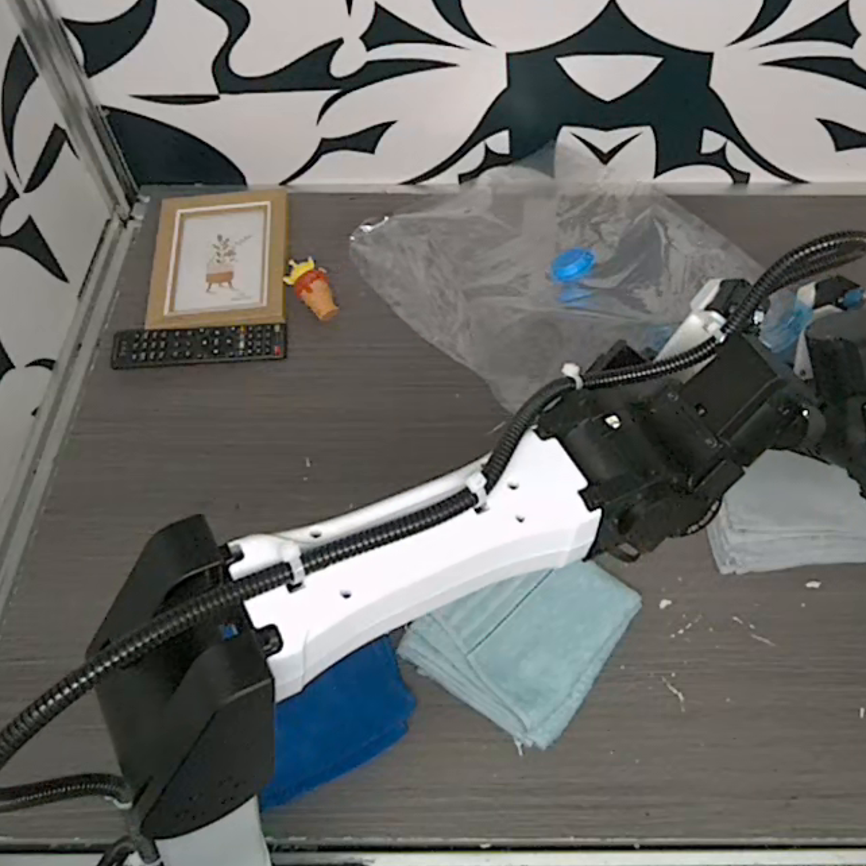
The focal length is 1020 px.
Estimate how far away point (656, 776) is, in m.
0.827
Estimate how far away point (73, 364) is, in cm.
112.8
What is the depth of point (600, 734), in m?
0.839
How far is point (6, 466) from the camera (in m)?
1.029
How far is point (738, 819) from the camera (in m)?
0.803
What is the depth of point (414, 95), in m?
1.165
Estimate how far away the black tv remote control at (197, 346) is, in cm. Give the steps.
Real size ≈ 18.2 cm
Edge pixels: (106, 351), (288, 341)
Size in the image = sqrt((288 - 106)^2 + (351 - 341)^2) = 182 px
Depth = focal length * real size / size in the image = 1020 * 18.2 / 182 = 102.0 cm
